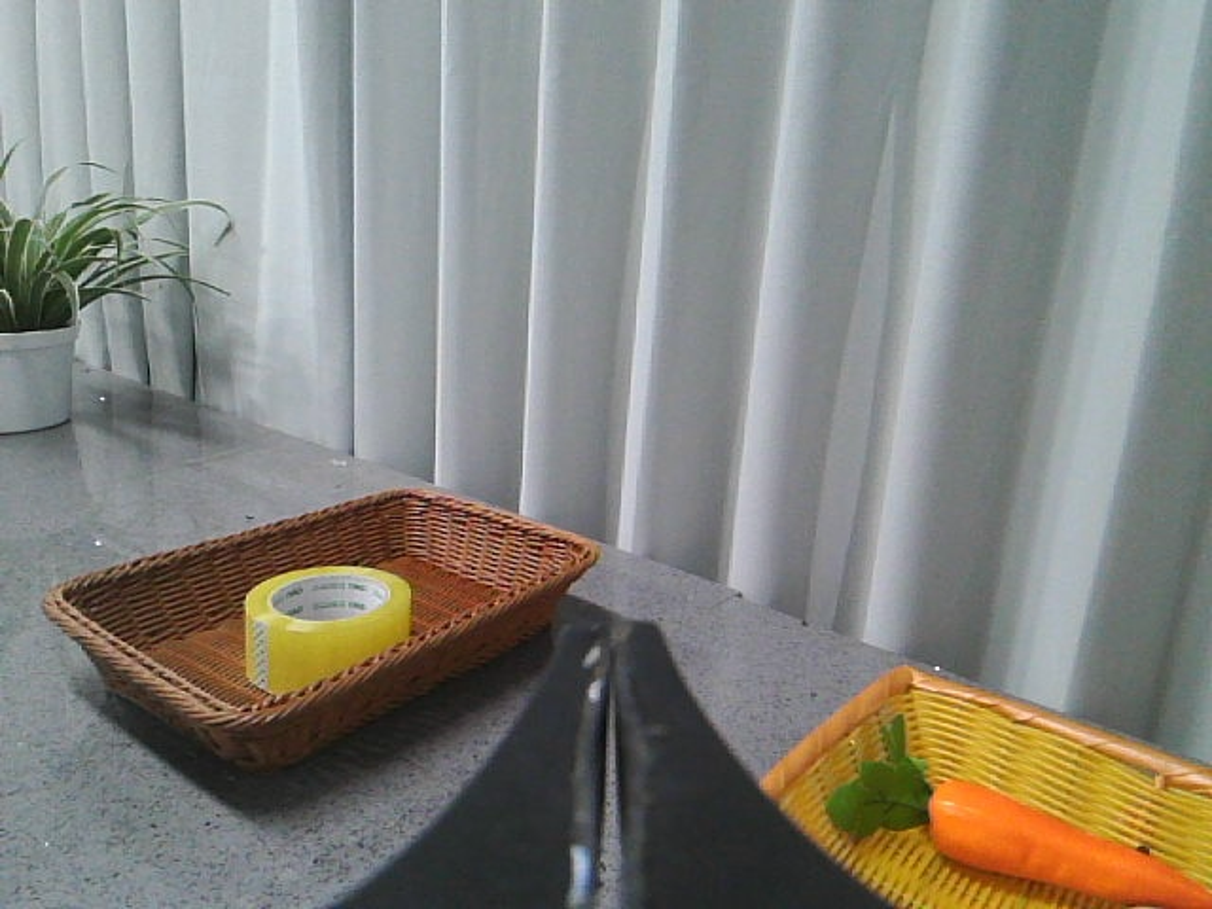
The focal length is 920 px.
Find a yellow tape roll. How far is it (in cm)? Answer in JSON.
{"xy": [338, 601], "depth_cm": 67.4}
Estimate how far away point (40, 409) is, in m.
1.185
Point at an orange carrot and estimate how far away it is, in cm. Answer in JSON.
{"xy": [981, 828], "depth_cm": 49.1}
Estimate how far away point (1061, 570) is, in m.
0.691
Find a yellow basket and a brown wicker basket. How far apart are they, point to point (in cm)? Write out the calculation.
Yellow basket: at (1118, 786), depth ≈ 51.3 cm
Brown wicker basket: at (158, 620), depth ≈ 67.3 cm
Gap across the image ≈ 60.8 cm
Depth gap = 67.3 − 51.3 = 16.0 cm
Straight-line distance = √(gap across the image² + depth gap²) = √(60.8² + 16.0²) = 62.9 cm
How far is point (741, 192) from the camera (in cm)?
81.5
